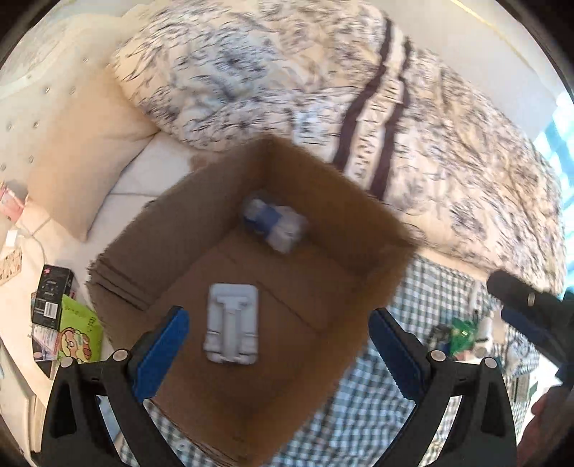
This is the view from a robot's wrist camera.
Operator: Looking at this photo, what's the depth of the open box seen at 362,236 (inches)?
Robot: 10.1 inches.
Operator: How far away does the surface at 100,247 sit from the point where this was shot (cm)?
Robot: 30.6 centimetres.
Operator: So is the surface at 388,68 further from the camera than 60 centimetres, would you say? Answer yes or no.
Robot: No.
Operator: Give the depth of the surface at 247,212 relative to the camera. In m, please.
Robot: 0.305 metres.
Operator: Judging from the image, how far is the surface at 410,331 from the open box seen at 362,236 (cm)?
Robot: 16.7 centimetres.
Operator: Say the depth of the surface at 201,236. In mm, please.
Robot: 275 millimetres.
